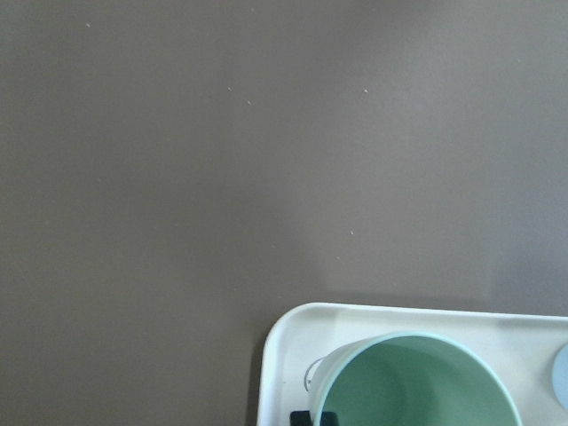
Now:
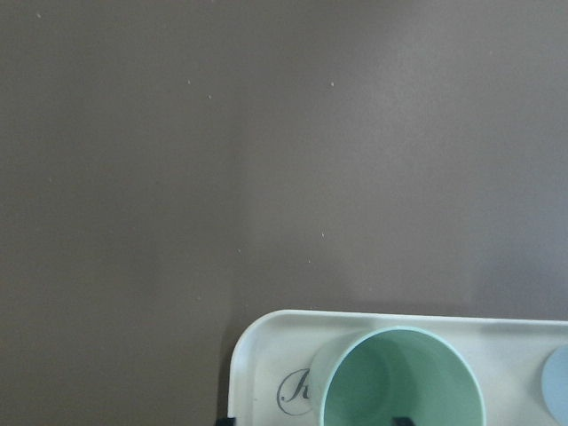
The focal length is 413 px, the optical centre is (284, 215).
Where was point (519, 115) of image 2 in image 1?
[544, 104]
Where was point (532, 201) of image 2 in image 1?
[553, 193]
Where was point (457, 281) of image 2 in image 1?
[473, 273]
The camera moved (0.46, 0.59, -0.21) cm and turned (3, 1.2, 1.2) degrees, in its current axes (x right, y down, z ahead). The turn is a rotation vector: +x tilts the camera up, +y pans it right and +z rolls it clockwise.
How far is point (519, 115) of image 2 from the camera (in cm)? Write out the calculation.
Match in image 1: (544, 104)
Lens distortion: small
With the camera's turn undone = (544, 104) rotated by (-3, -1.2, -1.2) degrees = (527, 123)
Disparity in x = 527 - 519 = 8 px, too small to triangulate
Depth by eye ~ 30.7 cm
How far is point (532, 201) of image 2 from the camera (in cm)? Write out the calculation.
Match in image 1: (553, 193)
Lens distortion: small
With the camera's turn undone = (553, 193) rotated by (-3, -1.2, -1.2) degrees = (540, 209)
Disparity in x = 540 - 532 = 8 px, too small to triangulate
Depth by eye ~ 29.6 cm
